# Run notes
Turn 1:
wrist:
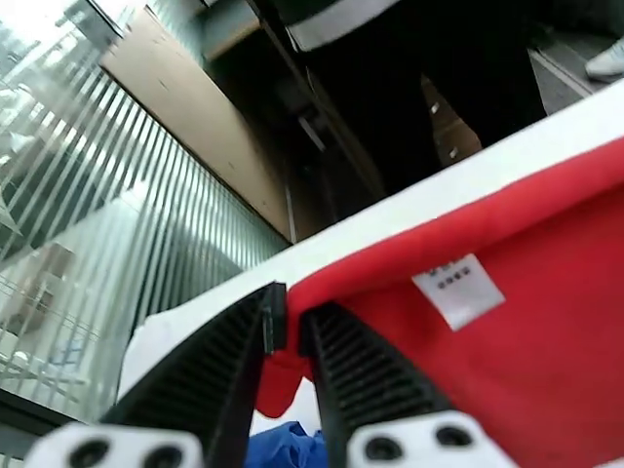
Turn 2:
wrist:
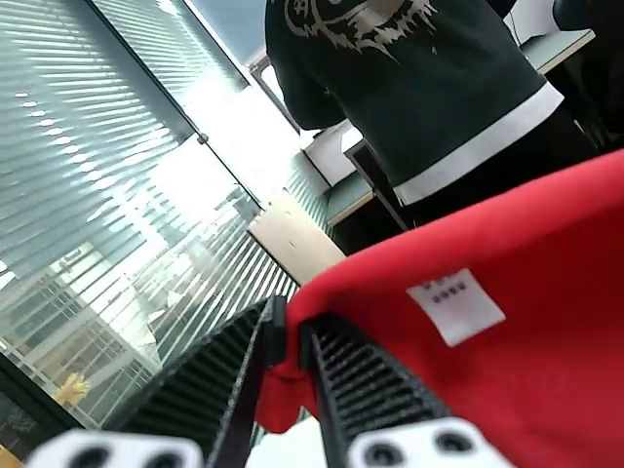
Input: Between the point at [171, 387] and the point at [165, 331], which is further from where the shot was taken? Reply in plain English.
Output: Comparing the point at [165, 331] with the point at [171, 387], the object at greater depth is the point at [165, 331].
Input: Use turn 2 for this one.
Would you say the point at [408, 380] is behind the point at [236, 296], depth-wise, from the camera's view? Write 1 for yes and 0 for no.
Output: 0
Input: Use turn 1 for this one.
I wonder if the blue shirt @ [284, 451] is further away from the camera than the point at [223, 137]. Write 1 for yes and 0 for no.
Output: 0
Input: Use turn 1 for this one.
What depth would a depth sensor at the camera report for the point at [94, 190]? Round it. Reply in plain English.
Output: The distance from the camera to the point at [94, 190] is 98 cm.
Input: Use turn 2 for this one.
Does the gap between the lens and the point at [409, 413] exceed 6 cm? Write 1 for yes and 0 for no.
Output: 1
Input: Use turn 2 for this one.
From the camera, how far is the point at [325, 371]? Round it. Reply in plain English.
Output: From the lens, the point at [325, 371] is about 10 cm away.
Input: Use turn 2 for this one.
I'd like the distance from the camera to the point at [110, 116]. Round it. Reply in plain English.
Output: In camera coordinates, the point at [110, 116] has a depth of 134 cm.
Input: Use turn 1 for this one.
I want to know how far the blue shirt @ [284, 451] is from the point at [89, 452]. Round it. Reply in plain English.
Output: Taking depth into account, the blue shirt @ [284, 451] and the point at [89, 452] are 34 cm apart.
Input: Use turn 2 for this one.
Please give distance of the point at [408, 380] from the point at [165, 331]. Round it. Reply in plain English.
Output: The actual distance between the point at [408, 380] and the point at [165, 331] is close to 100 cm.
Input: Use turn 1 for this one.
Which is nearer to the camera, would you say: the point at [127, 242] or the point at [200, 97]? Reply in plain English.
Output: Measured from the camera, the closer of the point at [127, 242] and the point at [200, 97] is the point at [127, 242].
